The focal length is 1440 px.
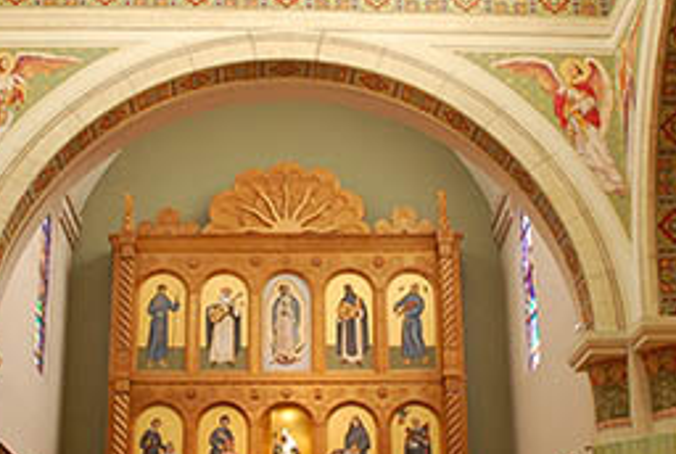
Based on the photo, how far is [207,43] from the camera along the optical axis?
37.3 ft

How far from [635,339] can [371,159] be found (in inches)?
344

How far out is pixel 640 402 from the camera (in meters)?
10.3

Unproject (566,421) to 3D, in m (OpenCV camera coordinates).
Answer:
(2.27, 1.94, 14.45)

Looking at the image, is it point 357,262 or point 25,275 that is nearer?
point 25,275

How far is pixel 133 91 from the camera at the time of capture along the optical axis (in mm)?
11162

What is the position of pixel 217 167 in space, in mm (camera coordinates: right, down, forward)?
(-1550, -765, 18526)

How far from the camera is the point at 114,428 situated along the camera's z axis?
1682cm

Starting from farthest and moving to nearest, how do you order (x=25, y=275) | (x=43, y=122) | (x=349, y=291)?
(x=349, y=291) > (x=25, y=275) > (x=43, y=122)

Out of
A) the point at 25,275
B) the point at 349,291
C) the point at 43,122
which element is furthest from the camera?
the point at 349,291

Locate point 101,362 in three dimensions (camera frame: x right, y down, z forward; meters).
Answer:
(-2.93, 1.69, 17.76)

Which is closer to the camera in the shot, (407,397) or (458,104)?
(458,104)

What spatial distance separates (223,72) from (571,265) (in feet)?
10.2

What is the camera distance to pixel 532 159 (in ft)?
36.5

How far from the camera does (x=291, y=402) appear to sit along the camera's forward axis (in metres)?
17.2

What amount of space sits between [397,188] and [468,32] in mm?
7177

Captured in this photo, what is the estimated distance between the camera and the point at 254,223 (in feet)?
58.9

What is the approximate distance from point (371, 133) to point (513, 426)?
4.20 meters

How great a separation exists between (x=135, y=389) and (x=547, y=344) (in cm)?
504

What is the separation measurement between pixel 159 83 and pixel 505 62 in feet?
8.99

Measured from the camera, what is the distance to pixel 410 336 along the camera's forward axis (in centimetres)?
1764

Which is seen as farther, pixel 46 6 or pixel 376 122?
pixel 376 122

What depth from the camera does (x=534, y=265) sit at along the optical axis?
16.0 m
